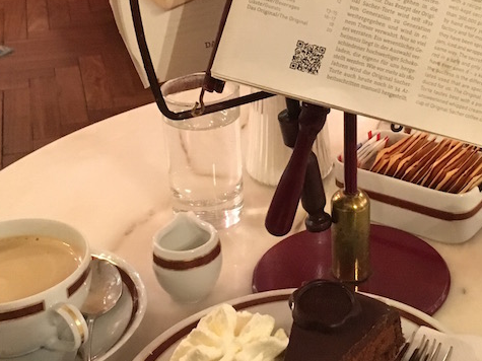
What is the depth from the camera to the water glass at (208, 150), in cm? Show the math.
Edges: (200, 72), (210, 223)
True size parallel to the image plane ≈ 13.4 cm
Apparent size = √((210 - 200)² + (223 - 72)²) = 151 px
Focal length ≈ 890 px
Depth = focal length · true size / apparent size = 890 · 13.4 / 151 = 79.0 cm
